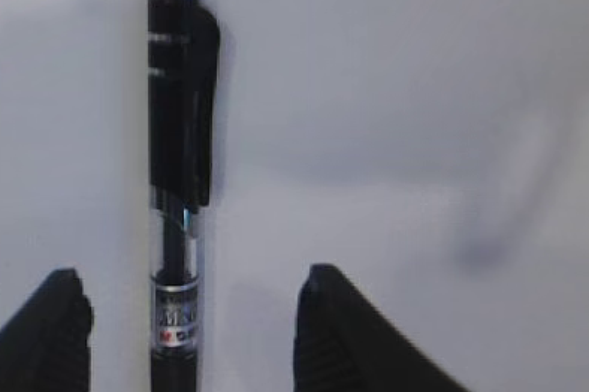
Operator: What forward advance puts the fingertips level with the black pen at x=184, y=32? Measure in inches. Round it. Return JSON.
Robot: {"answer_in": 2}
